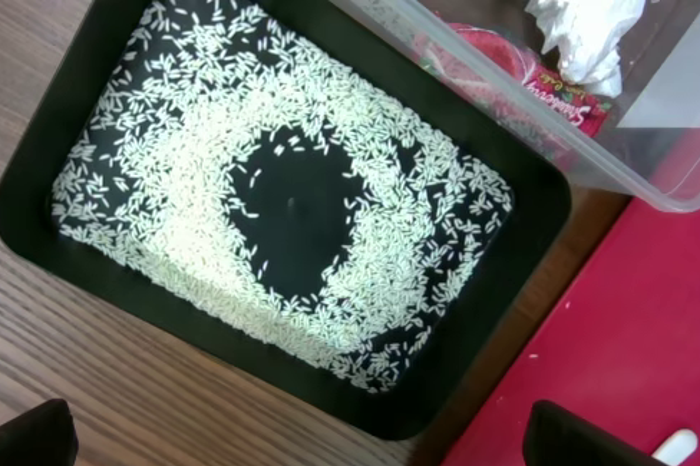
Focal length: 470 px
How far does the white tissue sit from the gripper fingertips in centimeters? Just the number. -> 26.7
